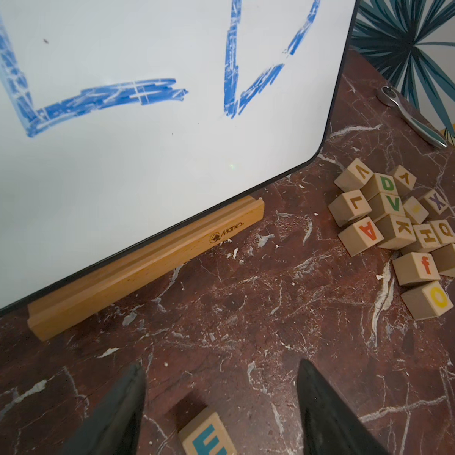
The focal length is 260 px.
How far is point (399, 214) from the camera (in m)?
0.32
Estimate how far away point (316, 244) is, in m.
0.30
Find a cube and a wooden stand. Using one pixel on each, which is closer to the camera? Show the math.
Cube: pixel (454, 258), depth ≈ 31.5 cm
Wooden stand: pixel (62, 308), depth ≈ 16.0 cm
Comparison: 16.0 < 31.5
Closer to the camera: wooden stand
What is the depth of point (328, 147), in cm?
38.6
